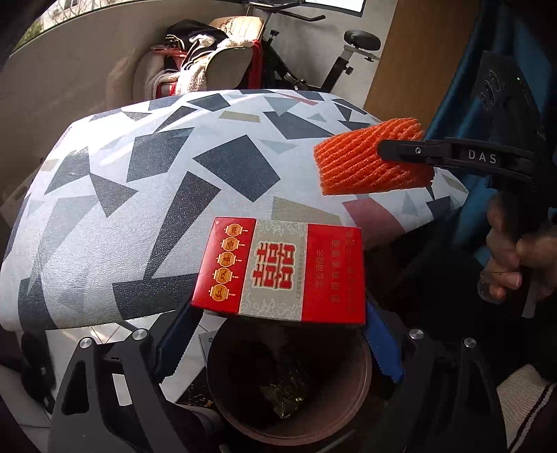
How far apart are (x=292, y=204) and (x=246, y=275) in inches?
6.32

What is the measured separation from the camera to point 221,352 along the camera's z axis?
0.957ft

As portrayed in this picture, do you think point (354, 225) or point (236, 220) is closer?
point (236, 220)

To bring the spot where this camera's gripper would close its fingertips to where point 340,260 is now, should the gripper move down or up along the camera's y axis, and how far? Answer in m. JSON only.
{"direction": "up", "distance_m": 0.020}

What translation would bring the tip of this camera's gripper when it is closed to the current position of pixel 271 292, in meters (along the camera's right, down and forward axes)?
(-0.003, -0.006, -0.031)

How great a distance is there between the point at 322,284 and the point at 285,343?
38.2 cm

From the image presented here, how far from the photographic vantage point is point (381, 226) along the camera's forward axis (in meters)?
0.257

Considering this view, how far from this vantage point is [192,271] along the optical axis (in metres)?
0.182

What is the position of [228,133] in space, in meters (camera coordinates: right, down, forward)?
(-0.085, -0.171, 0.341)

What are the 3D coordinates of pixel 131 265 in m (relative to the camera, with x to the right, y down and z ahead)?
(-0.141, 0.032, 0.171)

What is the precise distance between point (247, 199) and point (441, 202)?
1.192 feet

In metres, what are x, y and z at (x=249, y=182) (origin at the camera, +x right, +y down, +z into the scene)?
(-0.036, -0.062, 0.264)

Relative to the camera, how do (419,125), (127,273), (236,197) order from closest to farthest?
(419,125) < (127,273) < (236,197)

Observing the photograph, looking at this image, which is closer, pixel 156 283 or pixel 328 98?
pixel 156 283

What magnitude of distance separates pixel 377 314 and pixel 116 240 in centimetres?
24.1

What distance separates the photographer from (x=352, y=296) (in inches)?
3.77

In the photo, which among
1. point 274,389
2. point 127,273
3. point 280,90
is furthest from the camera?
point 280,90

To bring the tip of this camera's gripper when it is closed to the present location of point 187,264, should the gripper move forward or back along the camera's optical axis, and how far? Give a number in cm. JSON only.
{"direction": "forward", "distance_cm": 5.4}

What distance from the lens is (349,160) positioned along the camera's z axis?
0.176m

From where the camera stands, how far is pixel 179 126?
346 mm

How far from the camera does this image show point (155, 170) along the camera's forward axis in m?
0.258

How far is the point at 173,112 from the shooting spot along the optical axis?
39.2cm

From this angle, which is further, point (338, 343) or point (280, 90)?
point (280, 90)

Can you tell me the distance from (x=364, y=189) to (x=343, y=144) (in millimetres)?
46

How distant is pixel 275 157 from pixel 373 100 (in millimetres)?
675

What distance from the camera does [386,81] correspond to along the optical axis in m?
0.595

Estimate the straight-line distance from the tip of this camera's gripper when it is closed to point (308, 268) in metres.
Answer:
0.034
